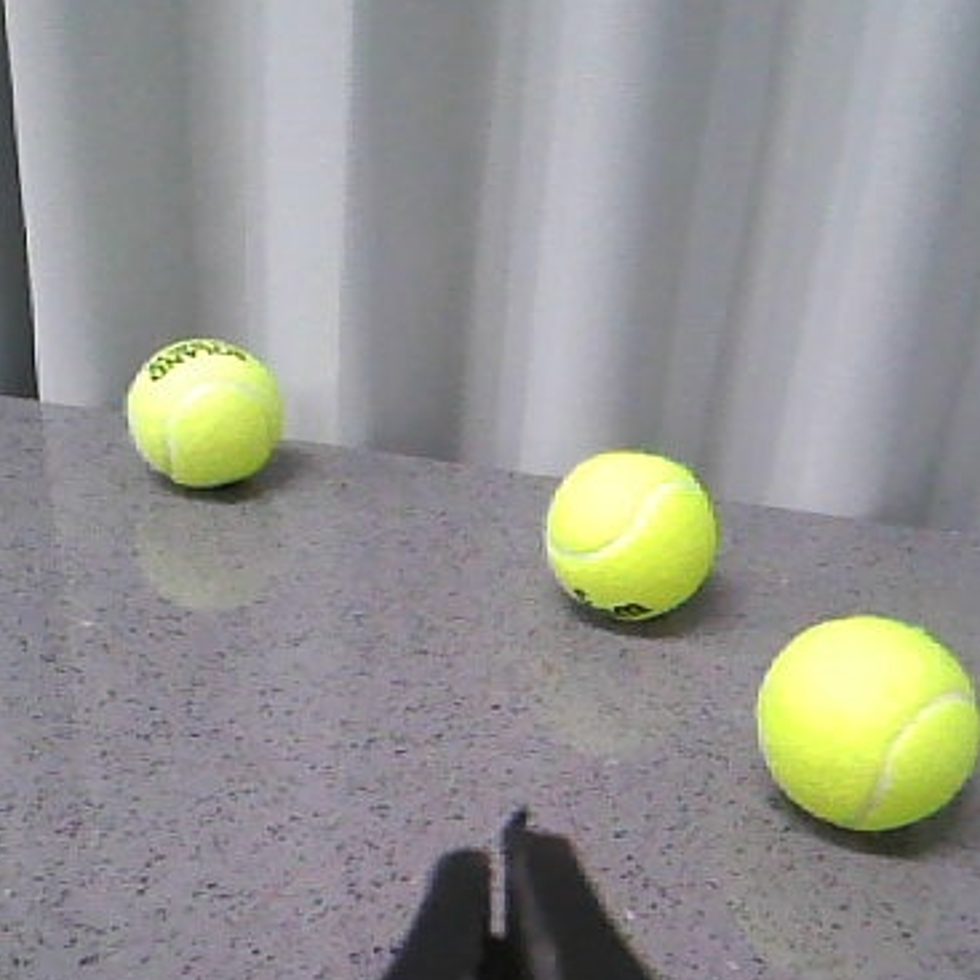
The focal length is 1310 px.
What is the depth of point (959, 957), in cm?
37.6
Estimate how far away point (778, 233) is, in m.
0.610
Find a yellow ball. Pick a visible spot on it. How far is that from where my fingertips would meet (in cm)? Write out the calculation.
Where the fingertips would meet: pixel (516, 941), depth ≈ 11.7 cm
Yellow ball: pixel (869, 706), depth ≈ 39.1 cm
Forward = object depth - fingertip depth = 39.1 - 11.7 = 27.4 cm
Right of the fingertips ≈ 11.2 cm
Down from the fingertips ≈ 0.5 cm
Distance = √(forward² + right² + down²) = √(27.4² + 11.2² + 0.5²) = 29.6 cm
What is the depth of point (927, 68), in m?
0.545
